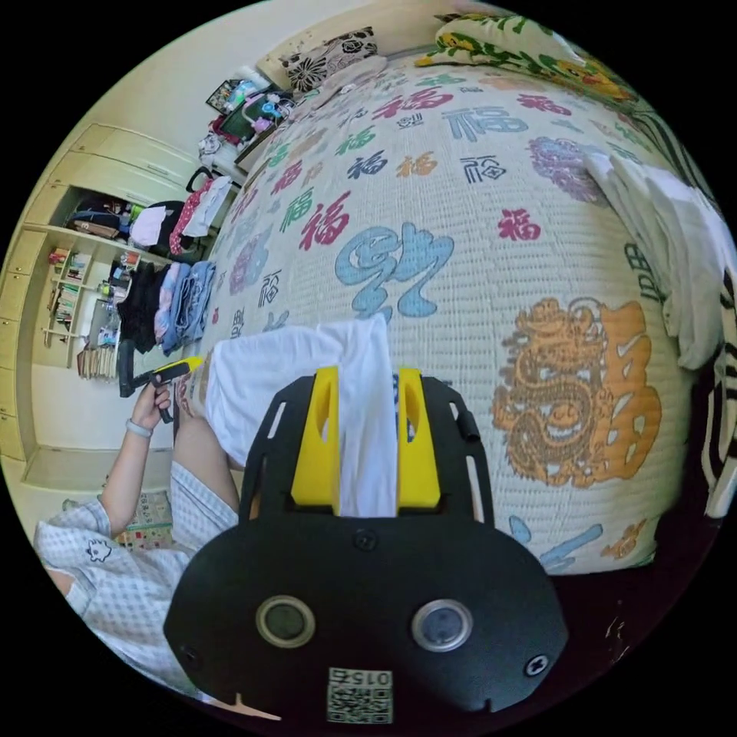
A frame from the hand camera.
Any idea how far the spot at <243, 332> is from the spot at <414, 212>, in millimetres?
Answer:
about 368 millimetres
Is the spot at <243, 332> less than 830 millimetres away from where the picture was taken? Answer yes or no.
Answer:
yes
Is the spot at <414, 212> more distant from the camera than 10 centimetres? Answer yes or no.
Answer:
yes
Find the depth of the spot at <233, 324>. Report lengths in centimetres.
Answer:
about 42 centimetres
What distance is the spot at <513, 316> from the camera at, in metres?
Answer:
about 0.16 metres
